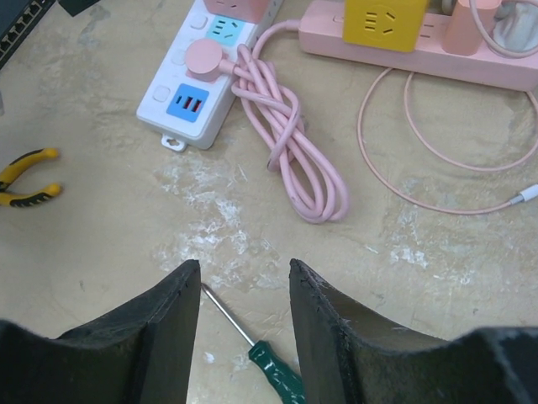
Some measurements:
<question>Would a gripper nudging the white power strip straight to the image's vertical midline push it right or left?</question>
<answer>right</answer>
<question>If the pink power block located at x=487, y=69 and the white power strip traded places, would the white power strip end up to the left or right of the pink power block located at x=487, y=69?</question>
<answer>right</answer>
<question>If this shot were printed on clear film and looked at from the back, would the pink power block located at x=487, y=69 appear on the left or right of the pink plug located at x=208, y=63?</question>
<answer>left</answer>
